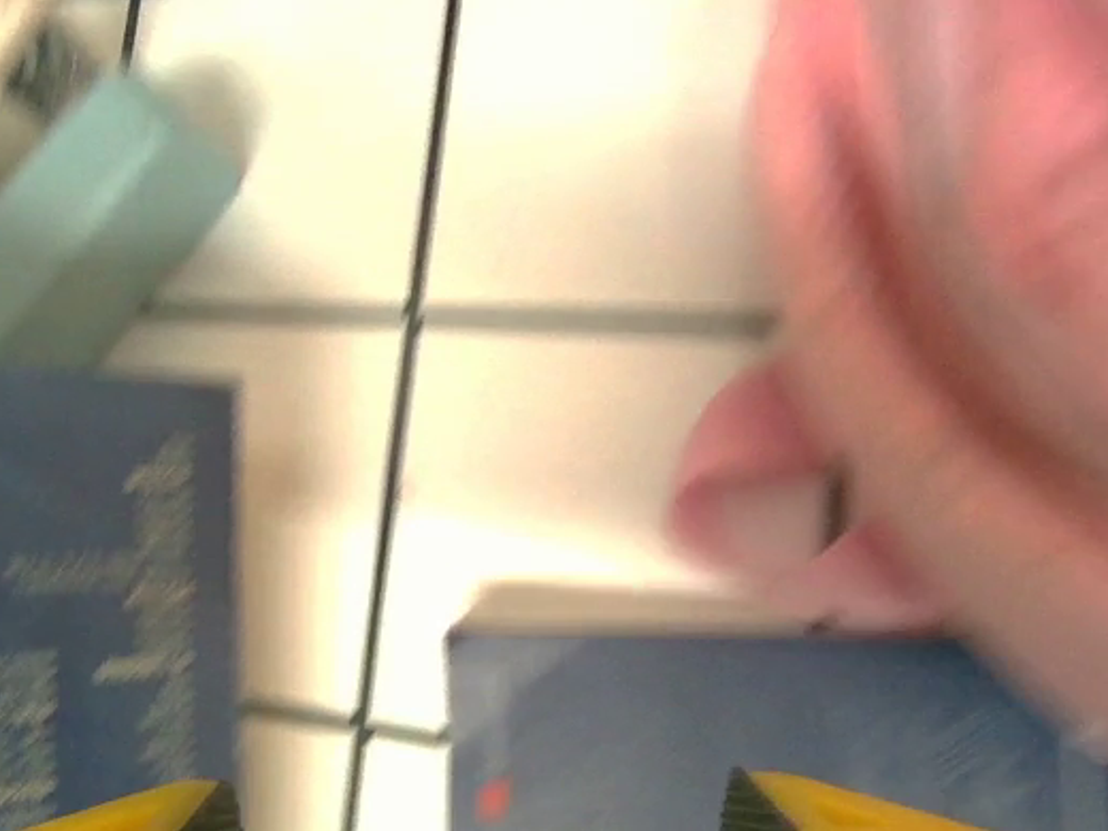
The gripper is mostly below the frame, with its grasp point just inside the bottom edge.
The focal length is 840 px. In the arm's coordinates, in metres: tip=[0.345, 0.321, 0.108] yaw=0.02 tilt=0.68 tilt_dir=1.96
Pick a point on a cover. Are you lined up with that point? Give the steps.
Cover: pixel (9, 587)
Where the gripper would land, going straight down: (600, 739)
Error right in the image ≈ -0.094 m
Error up in the image ≈ 0.032 m
Image right, in the arm's axes = (cos(yaw), sin(yaw)) = (cos(0.02), sin(0.02)) = (1.000, 0.020)
Image up, in the arm's axes = (-sin(yaw), cos(yaw)) = (-0.020, 1.000)
Move = error right * image right + error up * image up = -0.094 * (1.000, 0.020) + 0.032 * (-0.020, 1.000) = (-0.095, 0.030) m
Target = tip + move = (0.345, 0.321) + (-0.095, 0.030) = (0.250, 0.351) m
Distance to move = sqrt((-0.095)^2 + 0.030^2) = 0.100 m
Lined up (within 0.02 m)? 0.100 >= 0.02, so no
